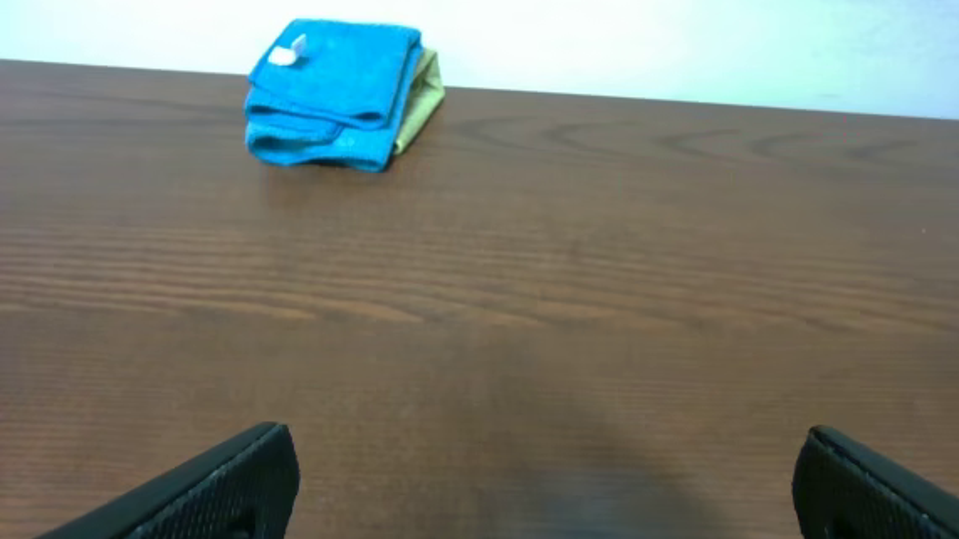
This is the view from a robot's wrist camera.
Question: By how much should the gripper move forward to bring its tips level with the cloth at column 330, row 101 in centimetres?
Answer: 37.6

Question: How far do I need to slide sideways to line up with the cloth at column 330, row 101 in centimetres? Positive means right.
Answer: -16.9

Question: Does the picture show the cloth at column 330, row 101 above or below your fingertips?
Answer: above

